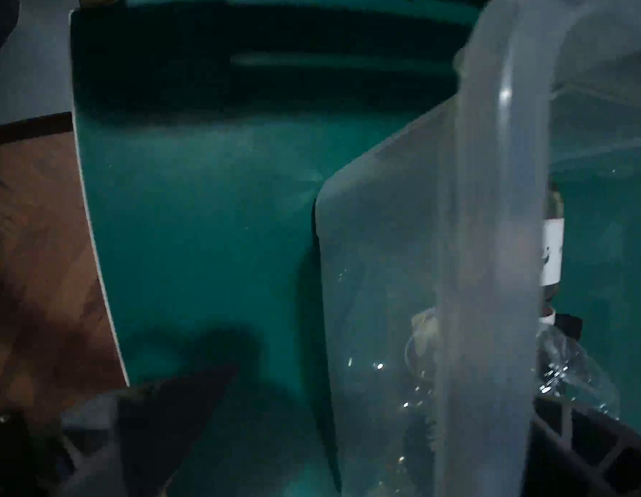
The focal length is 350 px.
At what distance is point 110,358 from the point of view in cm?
86.3

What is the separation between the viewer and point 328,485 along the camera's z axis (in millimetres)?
227

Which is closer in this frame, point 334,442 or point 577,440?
point 577,440

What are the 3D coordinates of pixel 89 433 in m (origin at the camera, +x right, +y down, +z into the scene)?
(-0.047, 0.036, 0.063)

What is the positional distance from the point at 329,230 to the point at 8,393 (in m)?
1.082

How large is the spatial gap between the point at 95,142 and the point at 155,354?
4.46 inches

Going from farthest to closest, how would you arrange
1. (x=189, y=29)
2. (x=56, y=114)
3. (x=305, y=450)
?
(x=56, y=114) > (x=305, y=450) > (x=189, y=29)

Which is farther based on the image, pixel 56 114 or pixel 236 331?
pixel 56 114

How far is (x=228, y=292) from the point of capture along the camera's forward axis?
19.6cm

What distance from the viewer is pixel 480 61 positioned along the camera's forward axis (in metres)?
0.051

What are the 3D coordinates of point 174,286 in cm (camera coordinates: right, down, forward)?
(-7.9, 2.0, 18.6)

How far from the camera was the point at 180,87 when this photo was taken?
179 millimetres

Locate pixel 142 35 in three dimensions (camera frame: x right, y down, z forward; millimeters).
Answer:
(-92, -109, 170)

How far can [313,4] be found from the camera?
0.644ft

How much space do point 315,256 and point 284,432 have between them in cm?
11.4

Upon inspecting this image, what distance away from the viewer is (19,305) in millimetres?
781

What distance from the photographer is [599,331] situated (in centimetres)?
20.7

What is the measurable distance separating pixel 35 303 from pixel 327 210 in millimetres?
952

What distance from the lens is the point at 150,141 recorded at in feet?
0.580

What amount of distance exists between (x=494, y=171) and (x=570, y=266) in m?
0.235

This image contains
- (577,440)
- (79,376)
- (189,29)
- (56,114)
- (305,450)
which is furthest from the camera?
(79,376)

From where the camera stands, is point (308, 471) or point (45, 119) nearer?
point (308, 471)

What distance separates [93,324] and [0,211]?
14.09 inches
